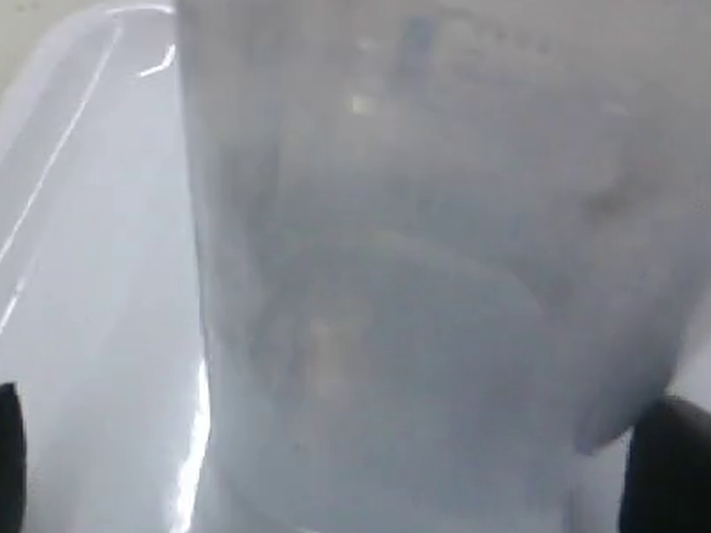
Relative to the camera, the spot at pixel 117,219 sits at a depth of 0.18 m.
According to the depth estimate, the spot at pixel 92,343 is 0.17 m from the camera.
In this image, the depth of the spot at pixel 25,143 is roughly 0.19 m.
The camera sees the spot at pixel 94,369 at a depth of 0.16 m.
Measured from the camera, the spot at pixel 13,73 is 0.21 m away.
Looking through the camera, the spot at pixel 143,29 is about 0.22 m away.
